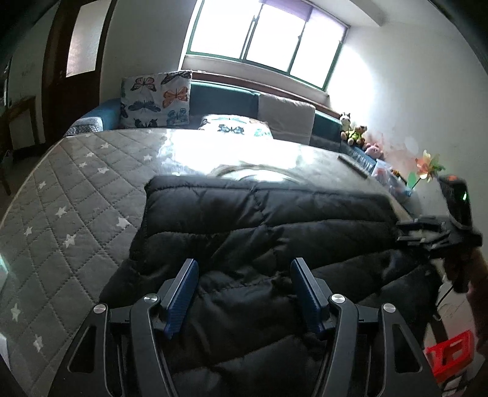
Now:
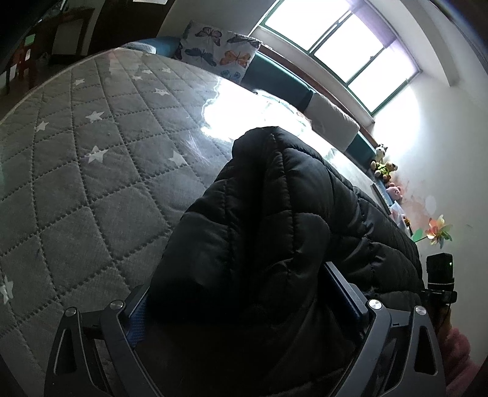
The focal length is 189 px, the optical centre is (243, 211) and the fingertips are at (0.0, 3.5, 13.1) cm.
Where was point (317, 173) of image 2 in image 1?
[169, 201]
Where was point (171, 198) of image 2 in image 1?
[122, 254]
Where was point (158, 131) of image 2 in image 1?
[106, 206]
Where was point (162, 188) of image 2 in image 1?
[115, 248]
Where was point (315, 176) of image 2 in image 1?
[166, 205]
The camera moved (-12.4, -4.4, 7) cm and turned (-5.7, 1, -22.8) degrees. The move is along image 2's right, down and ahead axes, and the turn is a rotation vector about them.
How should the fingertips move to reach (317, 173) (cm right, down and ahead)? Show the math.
Match in image 1: (169, 201)
Lens distortion: too large to triangulate
Estimated depth ≈ 11.8 cm
Right of the camera ≈ 5.0 cm
Down from the camera ≈ -2.6 cm
Offset = (right, down, depth) - fingertips = (5.0, -2.6, 11.8) - (0.0, 3.5, 13.1) = (5.0, -6.1, -1.3) cm
Would closing now pinch that exact spot? no
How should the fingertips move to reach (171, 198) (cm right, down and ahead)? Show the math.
Match in image 1: (122, 254)
Lens distortion: too large to triangulate
Estimated depth ≈ 15.0 cm
Right of the camera ≈ -6.1 cm
Down from the camera ≈ -1.1 cm
Offset = (right, down, depth) - fingertips = (-6.1, -1.1, 15.0) - (0.0, 3.5, 13.1) = (-6.1, -4.6, 1.9) cm
Would closing now pinch that exact spot? no
